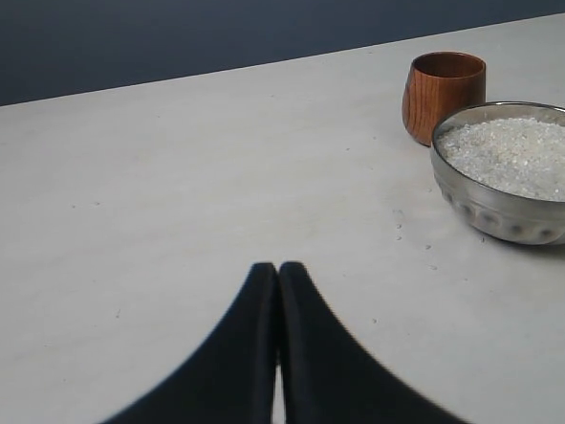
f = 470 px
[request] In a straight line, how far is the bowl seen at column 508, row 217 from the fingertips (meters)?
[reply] 0.250
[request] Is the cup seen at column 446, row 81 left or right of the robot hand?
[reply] right
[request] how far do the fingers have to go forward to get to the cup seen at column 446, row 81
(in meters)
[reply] 0.328
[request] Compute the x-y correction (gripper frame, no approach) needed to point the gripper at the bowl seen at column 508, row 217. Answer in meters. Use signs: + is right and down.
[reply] [0.155, 0.067]
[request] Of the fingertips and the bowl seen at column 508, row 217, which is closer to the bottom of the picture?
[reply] the fingertips
